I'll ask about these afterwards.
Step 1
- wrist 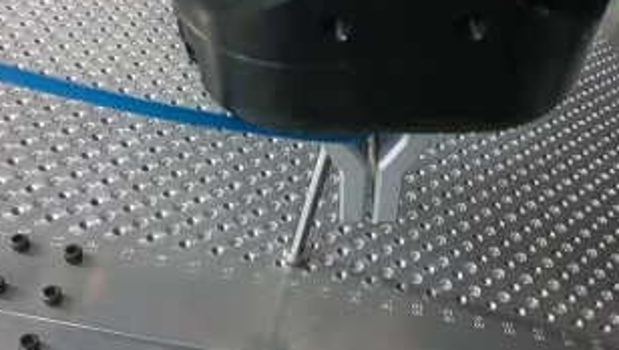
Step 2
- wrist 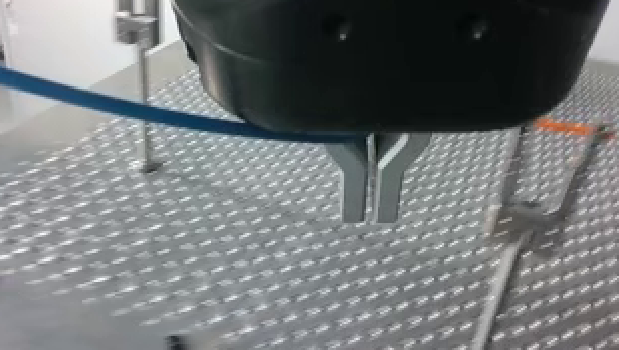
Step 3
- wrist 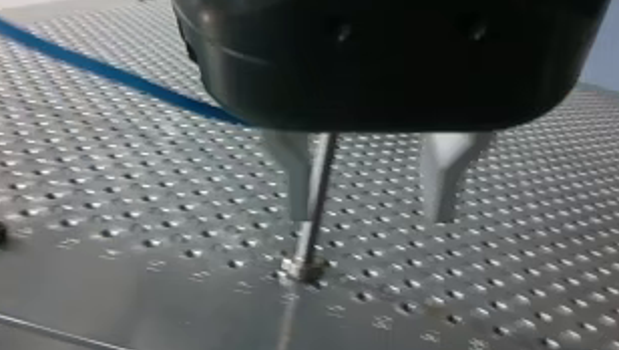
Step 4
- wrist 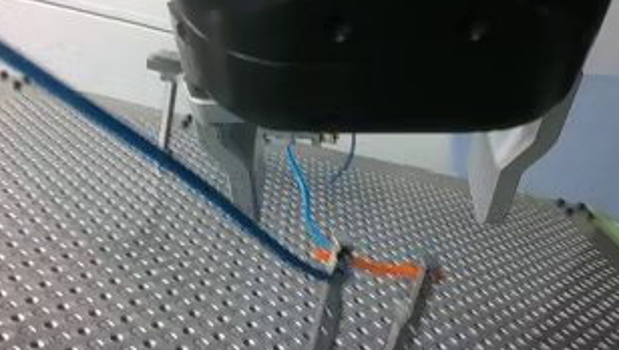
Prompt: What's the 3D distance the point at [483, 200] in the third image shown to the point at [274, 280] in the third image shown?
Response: 7.0 inches

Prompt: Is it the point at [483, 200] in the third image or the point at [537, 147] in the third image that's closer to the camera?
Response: the point at [483, 200] in the third image

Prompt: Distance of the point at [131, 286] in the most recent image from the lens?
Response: 17.1 inches

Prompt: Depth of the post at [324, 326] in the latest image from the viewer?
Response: 7.9 inches

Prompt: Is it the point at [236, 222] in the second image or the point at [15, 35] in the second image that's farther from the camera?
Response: the point at [15, 35] in the second image

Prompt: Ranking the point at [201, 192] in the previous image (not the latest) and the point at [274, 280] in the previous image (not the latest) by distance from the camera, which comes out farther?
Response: the point at [201, 192] in the previous image (not the latest)

